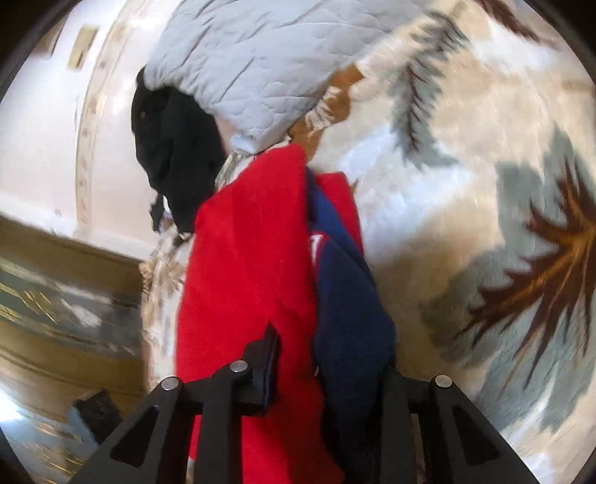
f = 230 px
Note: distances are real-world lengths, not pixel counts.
Between the point at (x=117, y=243) and the point at (x=426, y=379), how far is it?
About 146.9 centimeters.
So is the point at (x=250, y=217) further from the camera than 7 centimeters, would you say? Reply YES or NO.
YES.
Which object lies further away from the lens, the point at (x=426, y=379) or the point at (x=209, y=331)?
The point at (x=209, y=331).
Tell me the distance from the viewpoint to the point at (x=382, y=85).
About 14.9 centimeters.
